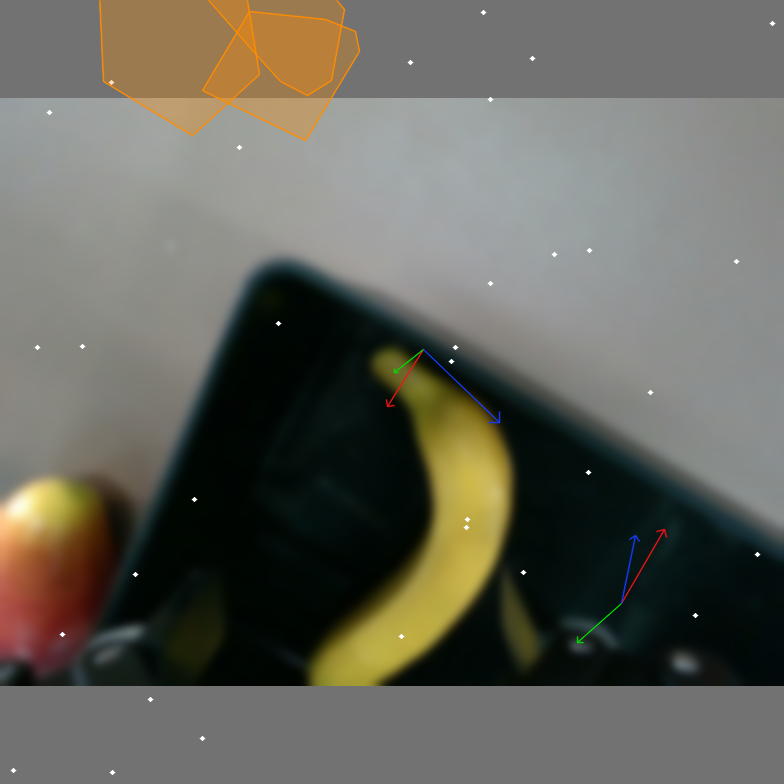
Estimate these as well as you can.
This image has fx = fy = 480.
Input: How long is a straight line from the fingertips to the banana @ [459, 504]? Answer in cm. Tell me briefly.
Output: approx 6.1 cm
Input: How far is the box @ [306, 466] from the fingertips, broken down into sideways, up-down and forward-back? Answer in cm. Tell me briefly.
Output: 3.8 cm to the left, 1.7 cm up and 9.3 cm forward.
